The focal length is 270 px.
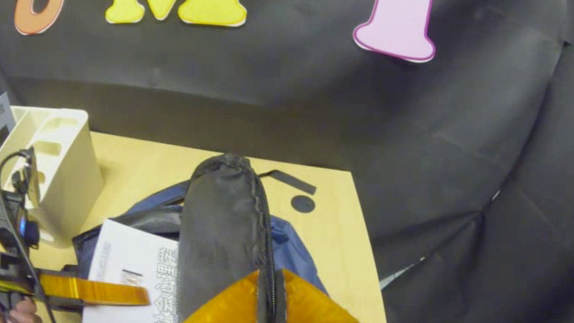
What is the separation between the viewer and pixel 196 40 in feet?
1.690

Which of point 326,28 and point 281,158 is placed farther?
point 281,158

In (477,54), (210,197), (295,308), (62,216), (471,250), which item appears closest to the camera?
(295,308)

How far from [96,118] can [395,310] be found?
1169 mm

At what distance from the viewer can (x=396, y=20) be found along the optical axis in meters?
0.450

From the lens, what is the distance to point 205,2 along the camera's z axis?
0.462 m

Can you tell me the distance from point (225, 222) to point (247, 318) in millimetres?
91

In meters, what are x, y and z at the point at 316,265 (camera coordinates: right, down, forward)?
(0.059, 0.221, 0.486)

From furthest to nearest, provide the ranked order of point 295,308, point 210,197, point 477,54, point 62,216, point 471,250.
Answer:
1. point 471,250
2. point 477,54
3. point 62,216
4. point 210,197
5. point 295,308

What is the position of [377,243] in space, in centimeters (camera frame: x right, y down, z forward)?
(29.7, 29.6, 82.3)

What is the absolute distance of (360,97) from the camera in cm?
57.1

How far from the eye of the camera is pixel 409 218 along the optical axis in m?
0.758

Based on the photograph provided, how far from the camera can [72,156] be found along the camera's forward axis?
388mm

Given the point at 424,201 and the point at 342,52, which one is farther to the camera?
the point at 424,201

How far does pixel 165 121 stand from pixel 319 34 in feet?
1.464

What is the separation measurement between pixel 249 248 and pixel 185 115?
56.8 cm

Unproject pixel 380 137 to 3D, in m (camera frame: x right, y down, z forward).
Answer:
(0.224, -0.066, 0.629)

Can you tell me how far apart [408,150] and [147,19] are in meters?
0.708

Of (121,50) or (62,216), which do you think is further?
(121,50)

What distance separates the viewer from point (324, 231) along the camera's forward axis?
562 millimetres

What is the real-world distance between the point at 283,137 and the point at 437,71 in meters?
0.405

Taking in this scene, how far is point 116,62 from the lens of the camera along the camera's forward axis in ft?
1.789

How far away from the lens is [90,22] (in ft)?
1.550
